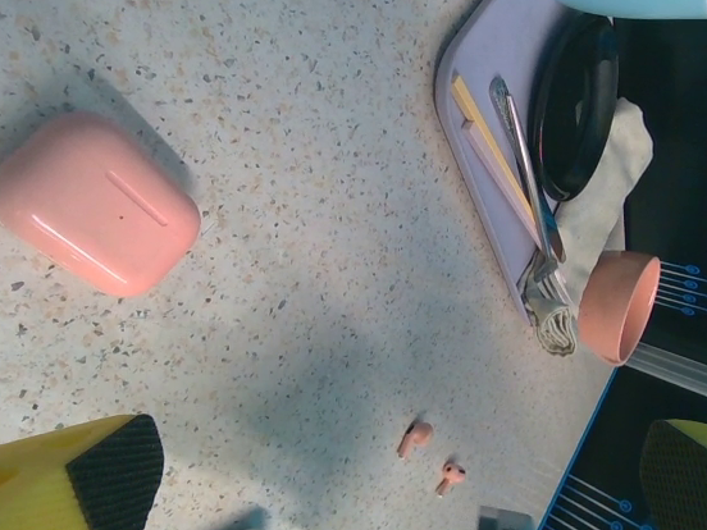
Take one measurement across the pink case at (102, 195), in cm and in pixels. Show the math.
Real size ≈ 4.3 cm
Edge pixels: (51, 258), (142, 149)
Apparent size = √((142 - 51)² + (258 - 149)²) = 142 px
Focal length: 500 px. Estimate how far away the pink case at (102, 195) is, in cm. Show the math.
Depth = focal length × real size / apparent size = 500 × 4.3 / 142 = 15.1 cm
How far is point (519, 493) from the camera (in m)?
0.64
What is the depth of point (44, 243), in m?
0.15
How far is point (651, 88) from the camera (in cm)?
50.1
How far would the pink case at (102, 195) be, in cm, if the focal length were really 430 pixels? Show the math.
Depth = focal length × real size / apparent size = 430 × 4.3 / 142 = 13.0 cm
